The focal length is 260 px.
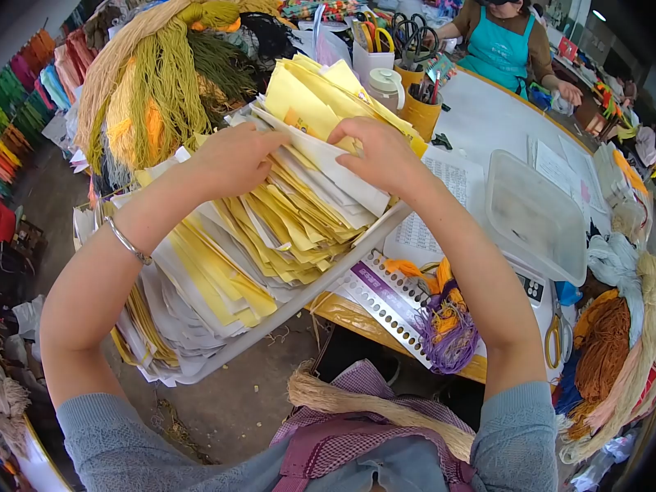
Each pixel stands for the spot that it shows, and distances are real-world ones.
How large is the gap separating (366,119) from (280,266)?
215 mm

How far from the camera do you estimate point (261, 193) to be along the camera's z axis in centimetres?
32.0

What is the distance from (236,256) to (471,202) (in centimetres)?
46.2

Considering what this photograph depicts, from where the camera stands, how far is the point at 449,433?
0.392 metres

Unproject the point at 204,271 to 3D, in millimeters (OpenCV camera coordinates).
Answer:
(-153, 32, 289)

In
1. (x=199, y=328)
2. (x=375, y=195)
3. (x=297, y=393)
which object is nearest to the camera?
(x=199, y=328)

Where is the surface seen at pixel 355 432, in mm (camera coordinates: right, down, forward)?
(43, 256, 280)

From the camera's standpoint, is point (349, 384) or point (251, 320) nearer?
point (251, 320)

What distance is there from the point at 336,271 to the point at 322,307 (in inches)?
4.48

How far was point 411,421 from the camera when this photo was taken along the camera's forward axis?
410 millimetres

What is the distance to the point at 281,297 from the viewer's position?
304 millimetres

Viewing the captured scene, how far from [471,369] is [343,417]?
261mm

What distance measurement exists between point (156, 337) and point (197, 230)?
146mm

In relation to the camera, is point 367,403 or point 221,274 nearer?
point 221,274

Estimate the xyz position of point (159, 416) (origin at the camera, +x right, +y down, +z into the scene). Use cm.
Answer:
(-79.0, 82.4, 80.6)

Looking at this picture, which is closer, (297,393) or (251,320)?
(251,320)

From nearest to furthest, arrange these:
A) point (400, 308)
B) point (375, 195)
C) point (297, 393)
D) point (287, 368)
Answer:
point (375, 195), point (400, 308), point (297, 393), point (287, 368)

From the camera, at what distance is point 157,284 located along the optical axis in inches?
10.51

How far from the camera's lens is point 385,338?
381mm

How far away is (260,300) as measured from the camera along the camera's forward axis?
0.936 ft

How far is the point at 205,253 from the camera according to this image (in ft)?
0.965

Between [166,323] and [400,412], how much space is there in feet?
1.508

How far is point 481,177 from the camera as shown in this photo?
492 mm
